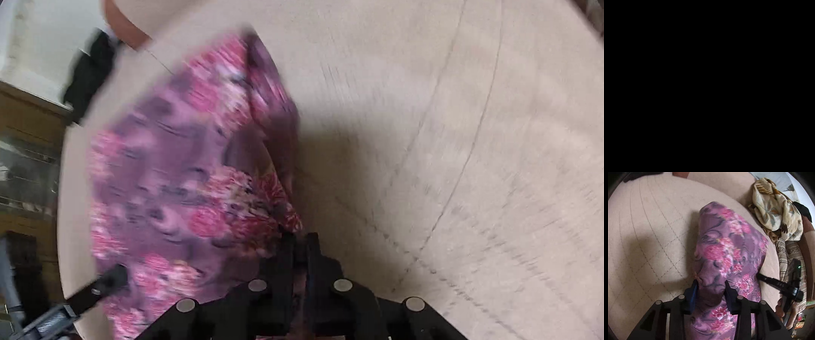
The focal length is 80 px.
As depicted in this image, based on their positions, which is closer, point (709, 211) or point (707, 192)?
point (709, 211)

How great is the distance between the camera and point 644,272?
0.093 meters

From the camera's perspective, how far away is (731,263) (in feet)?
0.350

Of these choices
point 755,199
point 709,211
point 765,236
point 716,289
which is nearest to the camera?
point 716,289

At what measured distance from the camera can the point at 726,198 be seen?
27.3 centimetres

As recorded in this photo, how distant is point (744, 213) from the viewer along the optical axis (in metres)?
0.303

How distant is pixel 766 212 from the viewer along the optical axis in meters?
0.278

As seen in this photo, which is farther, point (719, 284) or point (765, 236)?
point (765, 236)

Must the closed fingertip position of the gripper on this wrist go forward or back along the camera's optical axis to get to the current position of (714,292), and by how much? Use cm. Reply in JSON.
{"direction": "back", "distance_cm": 4.1}

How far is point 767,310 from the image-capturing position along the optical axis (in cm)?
4.7

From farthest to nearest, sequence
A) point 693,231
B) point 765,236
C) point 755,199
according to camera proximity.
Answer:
1. point 765,236
2. point 755,199
3. point 693,231

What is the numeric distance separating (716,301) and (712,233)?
8.9 cm

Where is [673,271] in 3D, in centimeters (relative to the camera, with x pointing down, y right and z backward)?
(1.9, -5.8, -11.9)

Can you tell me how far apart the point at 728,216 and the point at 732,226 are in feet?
0.067

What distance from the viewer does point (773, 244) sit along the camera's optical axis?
42.9 centimetres

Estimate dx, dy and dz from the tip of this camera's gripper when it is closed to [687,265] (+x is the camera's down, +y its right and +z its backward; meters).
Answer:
(-0.026, -0.039, -0.001)

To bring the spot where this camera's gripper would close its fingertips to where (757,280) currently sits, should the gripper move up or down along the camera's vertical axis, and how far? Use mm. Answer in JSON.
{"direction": "down", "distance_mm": 26}

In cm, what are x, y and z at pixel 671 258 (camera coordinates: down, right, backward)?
(-0.3, -6.4, -12.2)

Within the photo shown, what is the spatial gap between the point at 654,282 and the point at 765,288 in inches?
13.82

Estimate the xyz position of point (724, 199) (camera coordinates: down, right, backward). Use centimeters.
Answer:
(-26.1, 6.2, -26.1)

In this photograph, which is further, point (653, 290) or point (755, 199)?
point (755, 199)

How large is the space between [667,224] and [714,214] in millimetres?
92

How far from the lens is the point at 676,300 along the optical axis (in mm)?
67

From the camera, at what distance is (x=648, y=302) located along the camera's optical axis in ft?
0.277

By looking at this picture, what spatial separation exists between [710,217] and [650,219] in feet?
0.403

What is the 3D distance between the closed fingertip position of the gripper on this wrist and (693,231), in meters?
0.103

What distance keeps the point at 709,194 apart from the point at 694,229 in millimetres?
198
